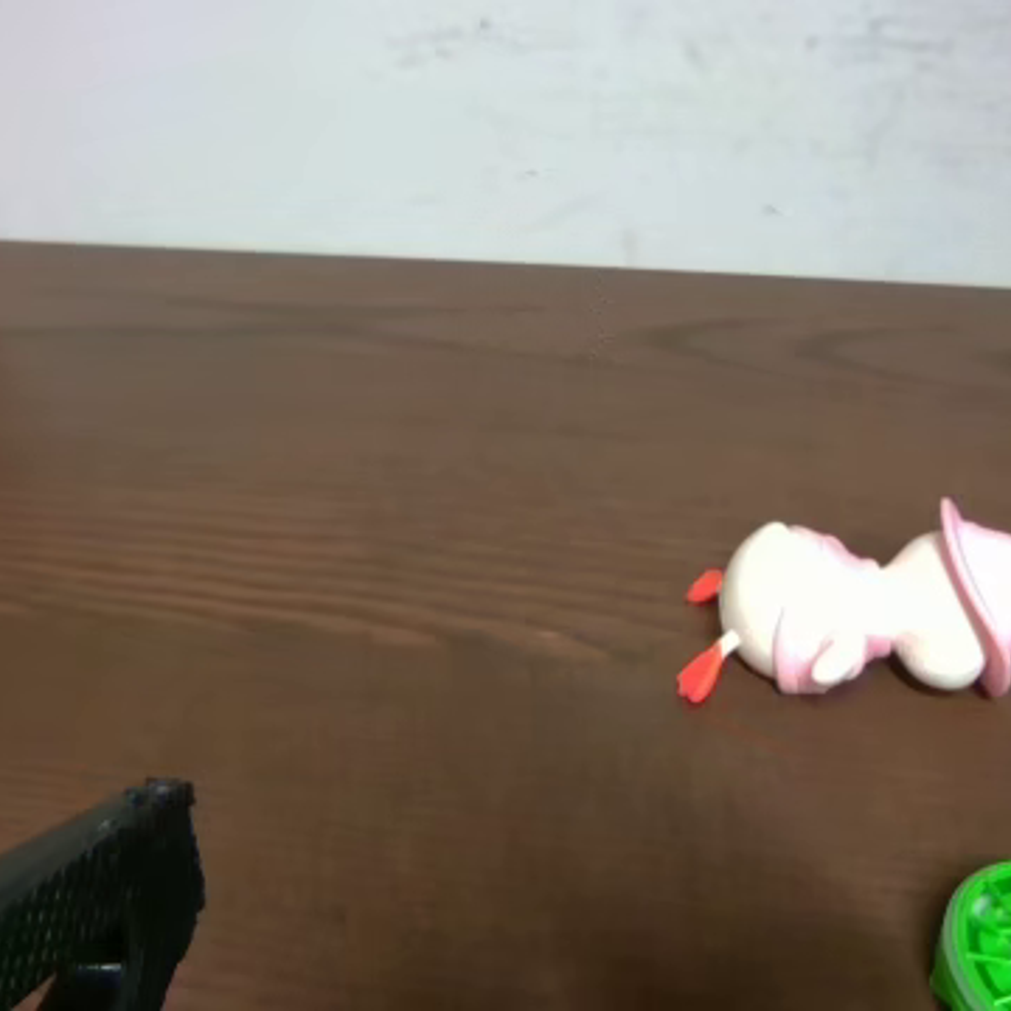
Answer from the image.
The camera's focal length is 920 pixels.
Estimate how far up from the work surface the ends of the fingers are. About 15.8 centimetres.
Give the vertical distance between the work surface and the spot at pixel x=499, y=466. About 0.0 centimetres.
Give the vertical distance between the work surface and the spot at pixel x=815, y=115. About 10.4 centimetres.
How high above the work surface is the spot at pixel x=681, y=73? About 12.3 centimetres.
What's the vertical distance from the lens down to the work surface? About 24.2 centimetres.
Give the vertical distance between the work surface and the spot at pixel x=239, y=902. About 0.0 centimetres.
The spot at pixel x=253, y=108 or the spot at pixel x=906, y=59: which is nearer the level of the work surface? The spot at pixel x=253, y=108.
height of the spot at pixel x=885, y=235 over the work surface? About 3.5 centimetres.
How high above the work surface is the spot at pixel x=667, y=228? About 3.2 centimetres.
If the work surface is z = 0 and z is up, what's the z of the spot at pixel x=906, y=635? About 2.5 centimetres.
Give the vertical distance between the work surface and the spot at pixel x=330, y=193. About 4.3 centimetres.
